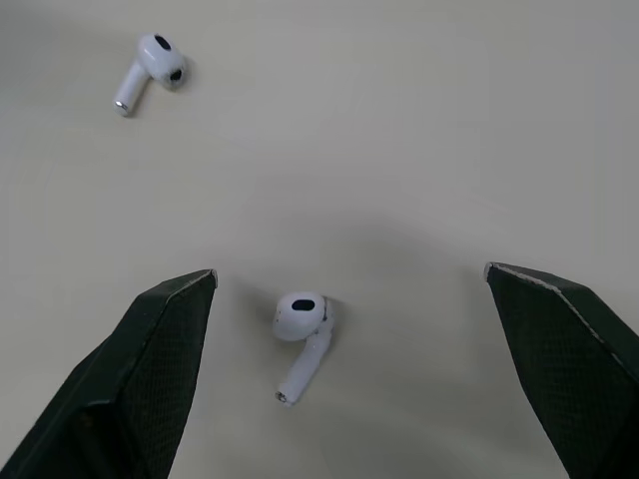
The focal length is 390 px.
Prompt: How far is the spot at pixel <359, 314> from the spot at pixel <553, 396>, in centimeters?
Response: My estimate is 6 cm.

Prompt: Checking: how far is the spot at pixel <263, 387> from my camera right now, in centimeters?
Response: 12 cm, roughly.

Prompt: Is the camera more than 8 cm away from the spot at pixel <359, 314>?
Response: yes

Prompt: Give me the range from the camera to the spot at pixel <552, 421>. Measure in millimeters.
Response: 74 mm, roughly.

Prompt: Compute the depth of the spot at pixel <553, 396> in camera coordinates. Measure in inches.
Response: 3 in, roughly.

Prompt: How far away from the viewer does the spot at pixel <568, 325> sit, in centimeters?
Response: 7 cm, roughly.

